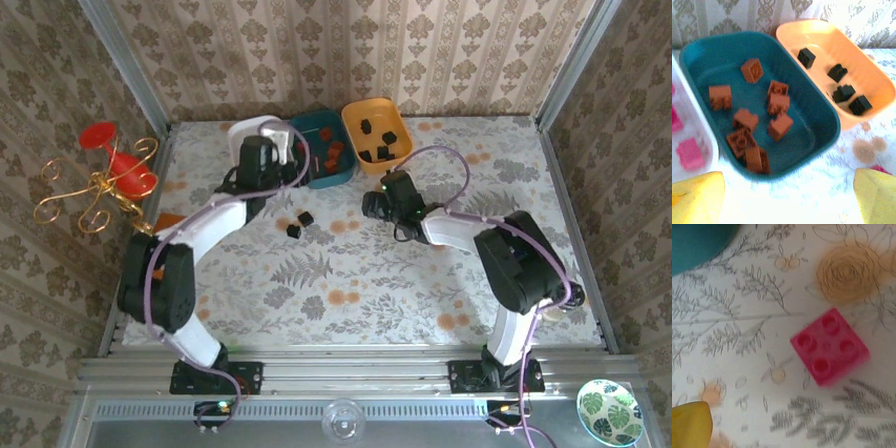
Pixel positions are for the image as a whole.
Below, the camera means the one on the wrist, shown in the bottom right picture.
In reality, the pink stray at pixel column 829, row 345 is 3.1 centimetres wide.
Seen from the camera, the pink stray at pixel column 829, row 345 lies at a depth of 13.4 centimetres.
